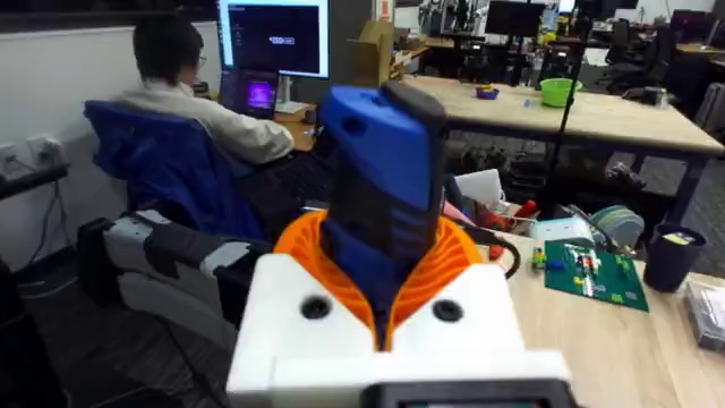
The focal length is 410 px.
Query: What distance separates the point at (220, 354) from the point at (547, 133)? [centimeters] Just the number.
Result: 183.9
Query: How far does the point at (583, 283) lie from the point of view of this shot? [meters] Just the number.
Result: 0.735
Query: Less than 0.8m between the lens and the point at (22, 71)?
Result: no
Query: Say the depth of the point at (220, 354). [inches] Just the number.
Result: 67.2
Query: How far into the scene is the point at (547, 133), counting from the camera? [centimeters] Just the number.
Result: 208.8
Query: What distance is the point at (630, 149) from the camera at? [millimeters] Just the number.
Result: 2006
